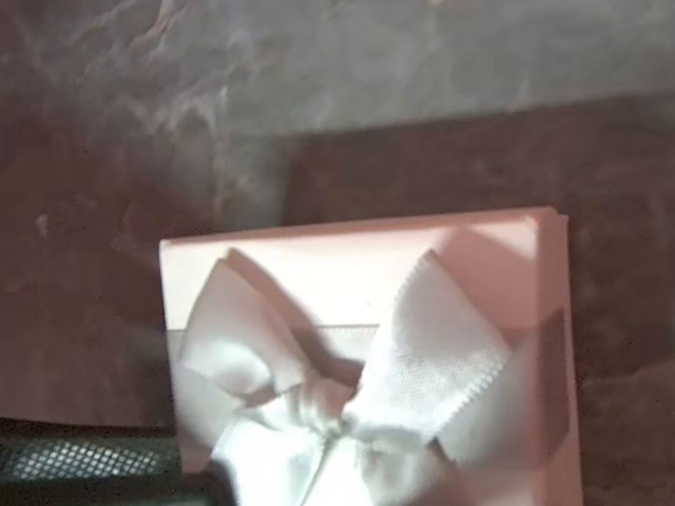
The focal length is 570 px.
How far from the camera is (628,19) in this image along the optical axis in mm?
101

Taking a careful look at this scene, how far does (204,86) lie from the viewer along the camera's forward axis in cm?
15.8

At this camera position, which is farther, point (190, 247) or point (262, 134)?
point (262, 134)

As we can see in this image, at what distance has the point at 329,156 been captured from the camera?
14.0cm

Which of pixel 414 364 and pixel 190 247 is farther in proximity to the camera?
pixel 190 247

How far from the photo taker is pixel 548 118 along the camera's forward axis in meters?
0.111

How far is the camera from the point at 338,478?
9.9cm

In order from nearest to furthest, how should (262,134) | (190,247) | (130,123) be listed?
1. (190,247)
2. (262,134)
3. (130,123)

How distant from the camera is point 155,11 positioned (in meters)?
0.165

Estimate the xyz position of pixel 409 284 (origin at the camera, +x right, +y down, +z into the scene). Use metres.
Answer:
(0.012, 0.005, 0.088)

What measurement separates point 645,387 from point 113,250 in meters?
0.145

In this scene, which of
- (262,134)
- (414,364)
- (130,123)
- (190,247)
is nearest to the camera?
(414,364)

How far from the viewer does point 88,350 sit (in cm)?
18.7

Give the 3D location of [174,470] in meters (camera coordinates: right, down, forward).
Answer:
(-0.033, 0.043, 0.131)

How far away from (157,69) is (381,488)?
121 millimetres

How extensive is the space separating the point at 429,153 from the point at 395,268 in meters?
0.043

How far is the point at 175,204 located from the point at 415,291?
3.78 inches

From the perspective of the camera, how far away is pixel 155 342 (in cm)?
17.3

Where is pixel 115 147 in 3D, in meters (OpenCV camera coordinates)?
(-0.058, -0.027, 0.176)

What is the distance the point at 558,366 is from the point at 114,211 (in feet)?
0.435

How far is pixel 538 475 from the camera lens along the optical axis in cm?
8.3

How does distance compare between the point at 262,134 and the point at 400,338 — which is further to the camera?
the point at 262,134
